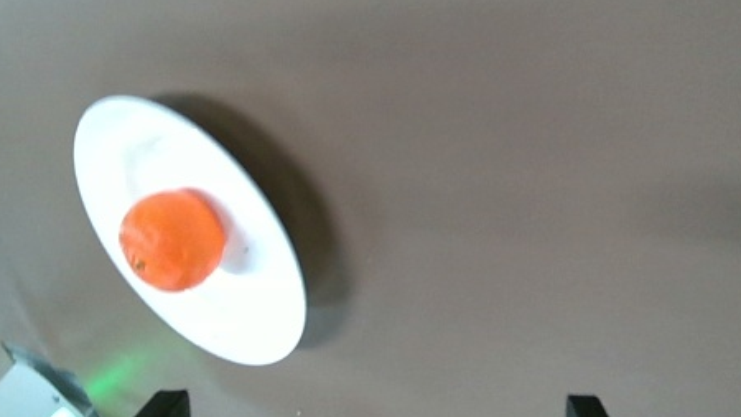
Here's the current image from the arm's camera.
Q: Which way, up or down in the image, would the plate at (137,149) have to slide to end up at the orange at (170,236)?
A: Down
Q: Compared with 1 inch, is the orange at (170,236) wider? Reply YES or NO.
A: YES
Q: Should the orange at (170,236) be slid right or left to be centred horizontally, assuming the camera doesn't move?
A: Right
